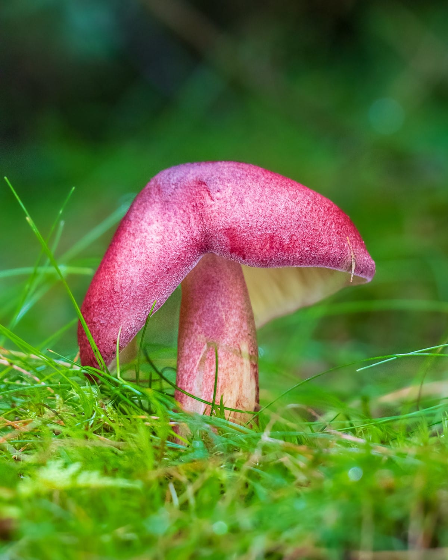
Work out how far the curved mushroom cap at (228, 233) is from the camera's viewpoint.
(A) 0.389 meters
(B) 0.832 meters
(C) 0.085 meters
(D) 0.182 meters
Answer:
(D)
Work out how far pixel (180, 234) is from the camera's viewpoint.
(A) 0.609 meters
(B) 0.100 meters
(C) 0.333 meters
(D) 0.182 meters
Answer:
(D)
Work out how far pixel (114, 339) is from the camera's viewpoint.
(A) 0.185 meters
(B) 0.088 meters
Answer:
(A)
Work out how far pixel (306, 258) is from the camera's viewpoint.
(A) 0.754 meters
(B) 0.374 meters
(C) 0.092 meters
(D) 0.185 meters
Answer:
(D)
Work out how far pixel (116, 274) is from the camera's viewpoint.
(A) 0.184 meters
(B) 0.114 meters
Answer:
(A)
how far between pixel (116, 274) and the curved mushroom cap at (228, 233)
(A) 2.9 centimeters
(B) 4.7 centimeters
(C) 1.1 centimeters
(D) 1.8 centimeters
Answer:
(A)
